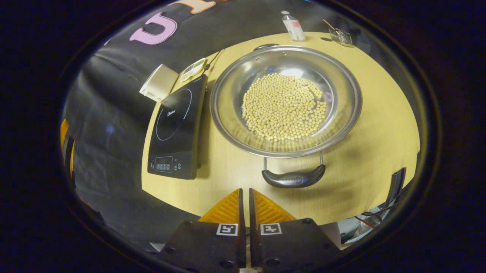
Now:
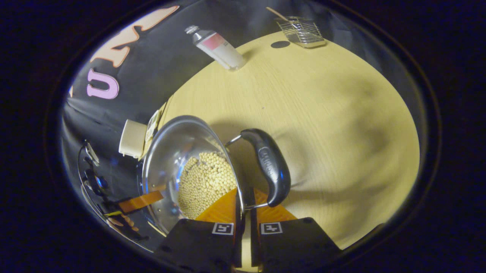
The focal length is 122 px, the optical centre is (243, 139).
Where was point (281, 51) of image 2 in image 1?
[328, 43]
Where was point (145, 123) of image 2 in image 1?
[178, 71]
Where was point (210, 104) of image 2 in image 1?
hidden
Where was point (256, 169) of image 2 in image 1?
hidden
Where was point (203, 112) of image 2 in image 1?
hidden
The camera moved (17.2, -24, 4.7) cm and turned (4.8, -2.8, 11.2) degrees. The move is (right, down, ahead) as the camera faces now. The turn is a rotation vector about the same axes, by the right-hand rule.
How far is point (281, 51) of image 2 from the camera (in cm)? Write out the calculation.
Same point in image 1: (328, 43)
Lens distortion: too large to triangulate
Estimated depth ≈ 21.3 cm
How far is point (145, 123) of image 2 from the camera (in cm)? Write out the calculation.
Same point in image 1: (178, 71)
Lens distortion: too large to triangulate
Estimated depth ≈ 65.5 cm
